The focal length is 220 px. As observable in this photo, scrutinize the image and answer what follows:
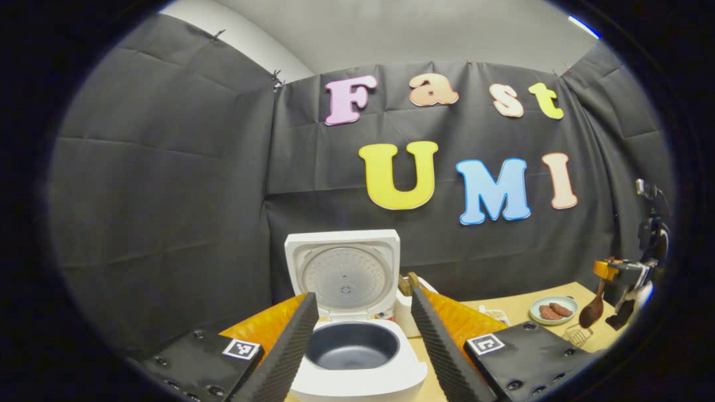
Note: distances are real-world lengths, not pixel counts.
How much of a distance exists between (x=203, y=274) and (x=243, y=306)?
0.285m

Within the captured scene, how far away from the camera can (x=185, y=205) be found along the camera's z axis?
62.8cm

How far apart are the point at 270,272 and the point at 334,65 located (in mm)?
3184

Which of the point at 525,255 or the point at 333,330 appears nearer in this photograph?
the point at 333,330

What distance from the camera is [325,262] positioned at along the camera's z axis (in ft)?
1.494

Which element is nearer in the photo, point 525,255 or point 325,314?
point 325,314

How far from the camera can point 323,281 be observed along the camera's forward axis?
18.45 inches

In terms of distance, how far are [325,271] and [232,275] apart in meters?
0.625

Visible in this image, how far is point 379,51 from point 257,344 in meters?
3.186

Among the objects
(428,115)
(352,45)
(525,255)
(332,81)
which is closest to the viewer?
(525,255)

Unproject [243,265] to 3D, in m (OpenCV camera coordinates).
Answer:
(-0.545, 0.347, 0.859)

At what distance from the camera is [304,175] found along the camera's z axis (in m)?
1.067

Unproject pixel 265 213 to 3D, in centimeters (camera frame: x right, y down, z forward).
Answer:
(-50.1, 7.7, 106.4)

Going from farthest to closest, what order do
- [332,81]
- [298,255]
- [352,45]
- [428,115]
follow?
1. [352,45]
2. [332,81]
3. [428,115]
4. [298,255]

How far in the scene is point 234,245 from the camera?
841 mm

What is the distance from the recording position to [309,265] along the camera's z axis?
1.480ft

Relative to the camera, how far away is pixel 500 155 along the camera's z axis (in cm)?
82.3

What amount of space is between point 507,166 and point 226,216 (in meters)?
1.332

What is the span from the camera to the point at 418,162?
0.934 metres

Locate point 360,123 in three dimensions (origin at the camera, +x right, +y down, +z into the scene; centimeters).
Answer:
(1.3, -46.5, 105.0)

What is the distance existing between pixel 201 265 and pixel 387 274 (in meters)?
0.743

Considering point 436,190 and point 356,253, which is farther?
point 436,190

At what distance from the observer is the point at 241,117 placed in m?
0.950
